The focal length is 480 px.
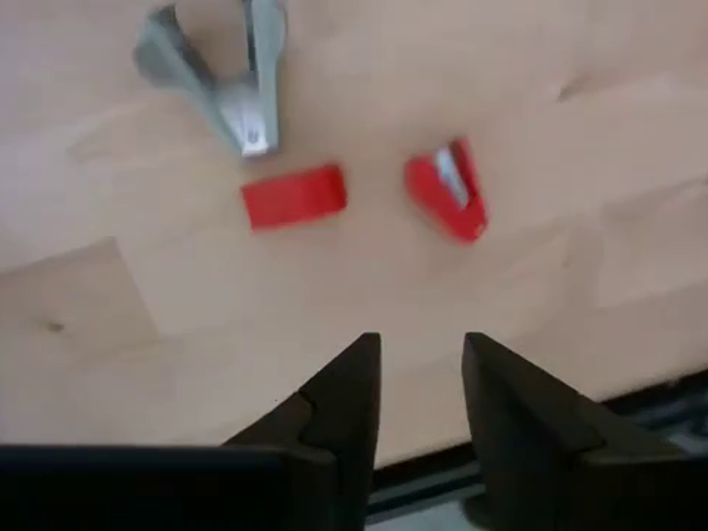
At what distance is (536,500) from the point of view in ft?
0.22

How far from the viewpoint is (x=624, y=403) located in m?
0.23

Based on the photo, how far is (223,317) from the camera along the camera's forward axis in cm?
21.2

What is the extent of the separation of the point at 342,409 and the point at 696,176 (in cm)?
21.2

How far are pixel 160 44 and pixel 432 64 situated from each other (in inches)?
3.96

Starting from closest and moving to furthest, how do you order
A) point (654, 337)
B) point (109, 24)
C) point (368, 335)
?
point (368, 335) → point (109, 24) → point (654, 337)

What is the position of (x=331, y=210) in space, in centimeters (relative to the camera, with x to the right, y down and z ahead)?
(-0.9, -2.1, 18.7)

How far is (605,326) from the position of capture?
22.3 centimetres

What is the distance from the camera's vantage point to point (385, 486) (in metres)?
0.24

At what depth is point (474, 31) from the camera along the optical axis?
0.18m

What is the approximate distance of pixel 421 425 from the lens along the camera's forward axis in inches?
9.22

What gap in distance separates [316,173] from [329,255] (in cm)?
3.8

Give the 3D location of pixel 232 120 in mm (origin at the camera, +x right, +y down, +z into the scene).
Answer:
(-45, -54, 179)

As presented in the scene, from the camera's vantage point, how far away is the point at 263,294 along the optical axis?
21.0 centimetres

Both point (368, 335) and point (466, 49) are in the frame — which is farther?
point (466, 49)

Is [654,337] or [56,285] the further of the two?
[654,337]

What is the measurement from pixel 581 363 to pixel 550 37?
149 millimetres

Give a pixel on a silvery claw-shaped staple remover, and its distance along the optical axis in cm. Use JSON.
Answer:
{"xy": [227, 87], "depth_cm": 18.0}
